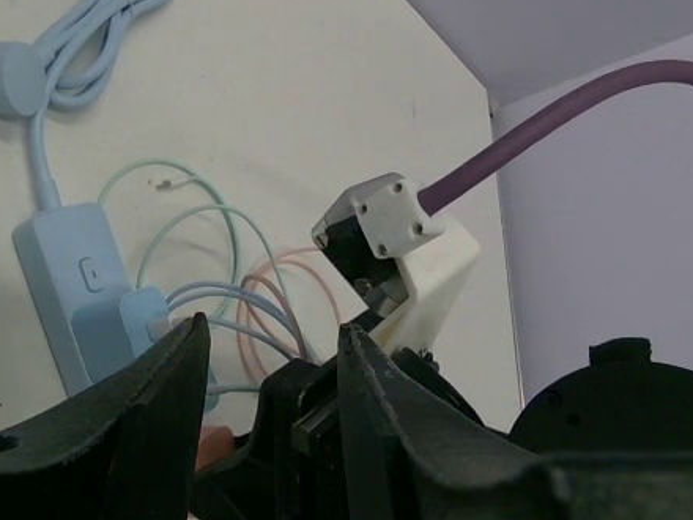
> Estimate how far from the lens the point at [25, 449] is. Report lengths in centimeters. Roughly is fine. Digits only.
7
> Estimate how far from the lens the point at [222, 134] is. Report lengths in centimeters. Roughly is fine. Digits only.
46
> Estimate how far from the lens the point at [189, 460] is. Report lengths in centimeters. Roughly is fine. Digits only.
12
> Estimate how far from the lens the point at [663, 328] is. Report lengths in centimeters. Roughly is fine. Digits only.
82
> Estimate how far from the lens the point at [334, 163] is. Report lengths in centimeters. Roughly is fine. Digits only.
58
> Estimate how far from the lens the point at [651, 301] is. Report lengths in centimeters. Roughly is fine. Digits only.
84
